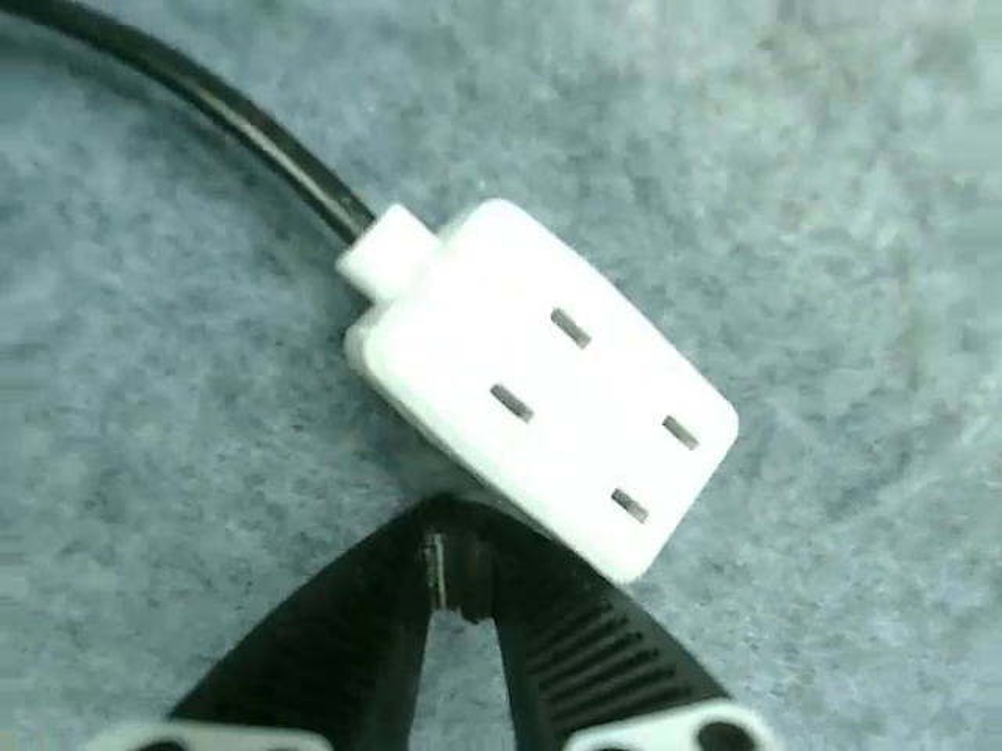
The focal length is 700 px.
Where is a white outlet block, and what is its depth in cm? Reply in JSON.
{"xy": [540, 393], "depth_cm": 8.4}
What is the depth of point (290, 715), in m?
0.08
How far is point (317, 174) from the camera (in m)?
0.09
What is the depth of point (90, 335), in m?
0.11
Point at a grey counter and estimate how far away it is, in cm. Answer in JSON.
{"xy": [846, 141], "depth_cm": 9.8}
